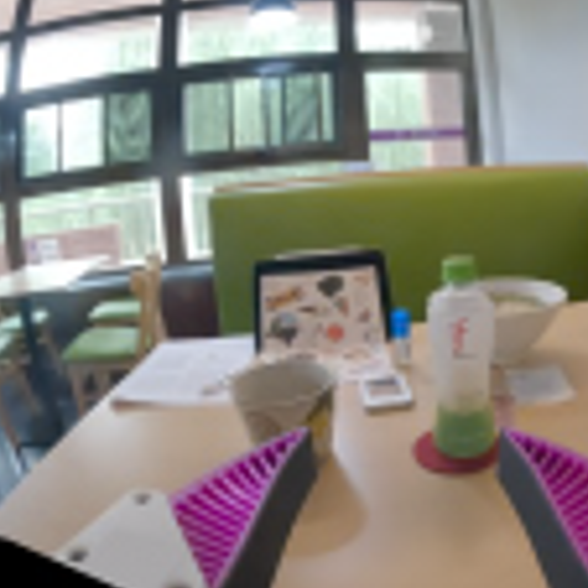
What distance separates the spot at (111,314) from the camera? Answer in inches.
I'd estimate 101.9 in.
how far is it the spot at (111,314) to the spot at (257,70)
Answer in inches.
Estimated: 77.0 in.
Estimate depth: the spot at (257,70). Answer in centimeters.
304.4 cm.
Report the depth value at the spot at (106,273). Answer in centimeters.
Maybe 313.5 cm.
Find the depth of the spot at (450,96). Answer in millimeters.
Its depth is about 3106 mm.
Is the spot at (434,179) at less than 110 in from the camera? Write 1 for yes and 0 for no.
1
